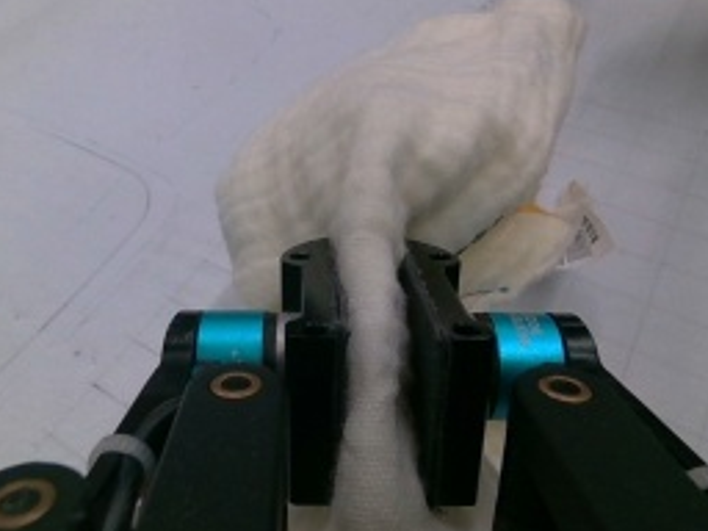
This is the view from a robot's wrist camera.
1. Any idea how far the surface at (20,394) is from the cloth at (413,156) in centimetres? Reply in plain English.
15 cm
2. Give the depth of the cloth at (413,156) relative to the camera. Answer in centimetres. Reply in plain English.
13 cm or so.
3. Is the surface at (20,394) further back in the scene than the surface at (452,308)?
Yes
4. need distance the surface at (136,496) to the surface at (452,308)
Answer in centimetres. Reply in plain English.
They're about 5 cm apart.
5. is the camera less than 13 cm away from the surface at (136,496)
Yes
